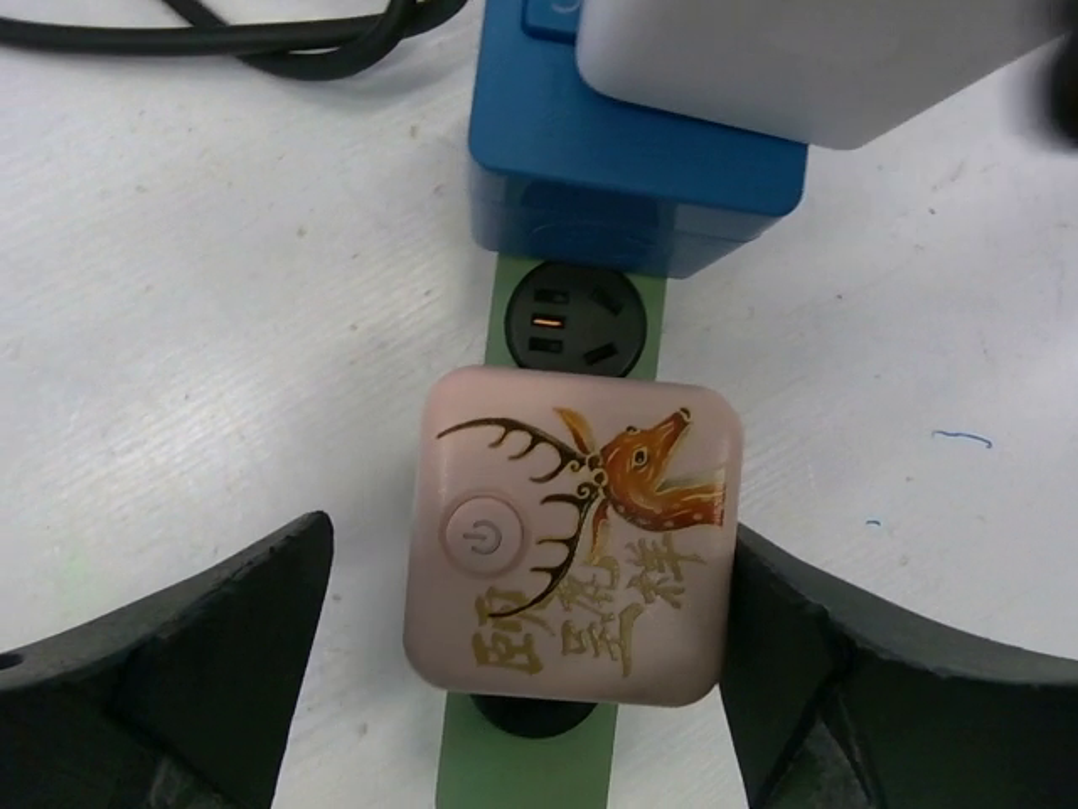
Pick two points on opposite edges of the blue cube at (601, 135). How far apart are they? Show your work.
Physical size ≈ 5.9 cm
Edges: (472, 117), (805, 164)
Apparent size = √((805 - 472)² + (164 - 117)²) = 336 px
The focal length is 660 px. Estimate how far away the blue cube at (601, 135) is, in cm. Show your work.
Distance = focal length · physical size / apparent size = 660 · 5.9 / 336 = 11.6 cm
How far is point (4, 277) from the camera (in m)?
0.175
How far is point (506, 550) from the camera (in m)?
0.109
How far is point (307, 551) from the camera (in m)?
0.130
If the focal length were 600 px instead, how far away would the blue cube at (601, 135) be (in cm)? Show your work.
Distance = focal length · physical size / apparent size = 600 · 5.9 / 336 = 10.5 cm
